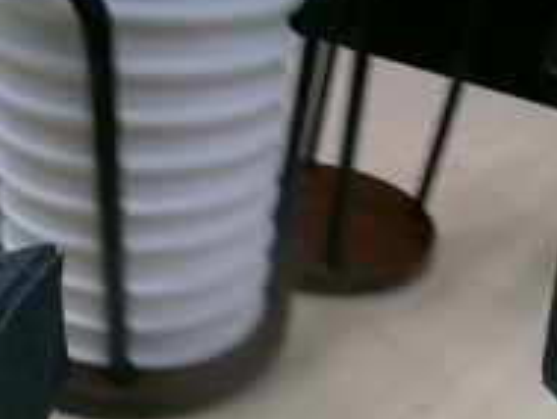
Question: What's the range from the camera to pixel x=331, y=308? [cm]
Answer: 24.4 centimetres

Question: Report the point-to-point distance between pixel x=331, y=308 and pixel x=372, y=146. [cm]
Answer: 18.5 centimetres

Question: Taking 30 centimetres as the threshold, is pixel x=237, y=320 beyond it from the camera?
Answer: no

Question: How far away does pixel x=372, y=146 sit from the point where this was shot? [cm]
Answer: 40.7 centimetres

Question: How far away does pixel x=278, y=349 sit from the point where this was shot? [cm]
Answer: 20.9 centimetres

Question: If I'm looking through this camera, how far away is pixel x=257, y=329? [cm]
Answer: 20.9 centimetres

